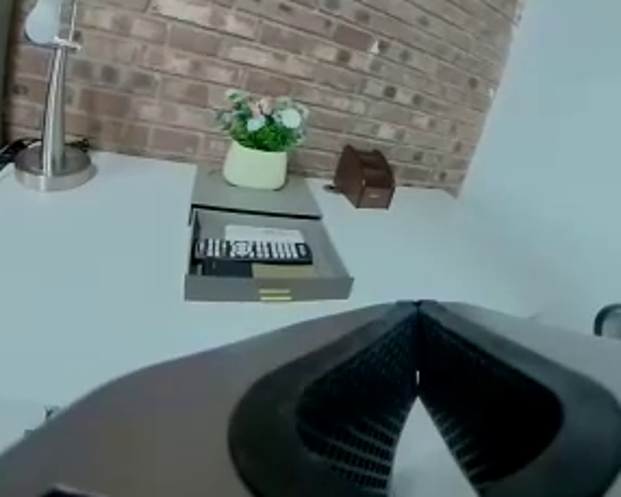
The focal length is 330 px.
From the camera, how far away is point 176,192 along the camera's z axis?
682 mm

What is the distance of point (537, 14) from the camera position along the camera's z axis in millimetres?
725

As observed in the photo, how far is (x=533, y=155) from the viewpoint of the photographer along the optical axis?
84.4 cm

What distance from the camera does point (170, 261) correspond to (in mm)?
512

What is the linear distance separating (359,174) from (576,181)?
633 mm

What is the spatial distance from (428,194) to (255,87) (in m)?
0.65

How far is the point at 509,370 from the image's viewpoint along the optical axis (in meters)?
0.07

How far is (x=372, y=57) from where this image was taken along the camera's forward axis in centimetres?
76.3

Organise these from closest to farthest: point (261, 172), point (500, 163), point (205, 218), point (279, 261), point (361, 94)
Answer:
point (279, 261), point (205, 218), point (261, 172), point (361, 94), point (500, 163)

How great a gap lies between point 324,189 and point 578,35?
0.92 metres

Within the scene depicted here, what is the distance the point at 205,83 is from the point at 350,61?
36.8 cm

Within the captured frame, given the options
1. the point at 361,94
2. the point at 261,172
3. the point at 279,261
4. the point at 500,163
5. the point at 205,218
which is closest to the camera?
the point at 279,261

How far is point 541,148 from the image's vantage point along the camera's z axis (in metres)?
0.81

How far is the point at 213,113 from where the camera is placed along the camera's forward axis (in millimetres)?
753

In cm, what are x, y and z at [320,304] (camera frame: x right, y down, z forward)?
(1.3, 8.4, 51.0)

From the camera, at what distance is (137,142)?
29.28 inches

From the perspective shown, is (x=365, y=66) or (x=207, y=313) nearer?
(x=207, y=313)

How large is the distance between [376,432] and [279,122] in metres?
0.59

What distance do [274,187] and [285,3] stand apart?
43.2 centimetres

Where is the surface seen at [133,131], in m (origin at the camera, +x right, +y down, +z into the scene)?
(-0.420, -0.242, 0.726)

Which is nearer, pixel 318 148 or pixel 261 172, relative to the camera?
pixel 261 172

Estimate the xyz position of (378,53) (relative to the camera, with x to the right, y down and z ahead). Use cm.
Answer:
(16.3, -51.9, 76.0)
